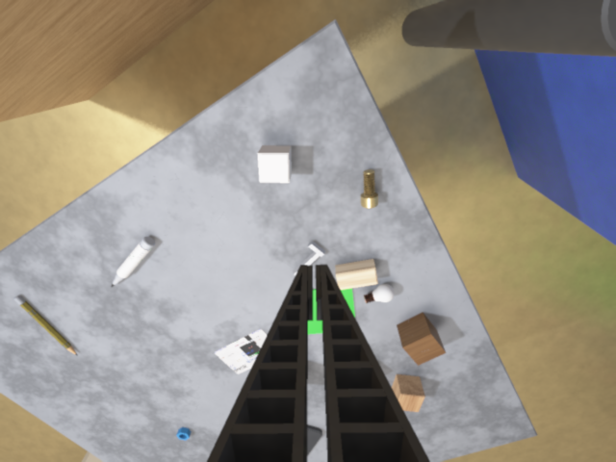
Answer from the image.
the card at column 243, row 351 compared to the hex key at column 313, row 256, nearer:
hex key
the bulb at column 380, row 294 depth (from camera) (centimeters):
41.8
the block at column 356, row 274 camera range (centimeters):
40.3
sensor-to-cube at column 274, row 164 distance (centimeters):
33.5
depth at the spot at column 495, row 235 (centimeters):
126.8
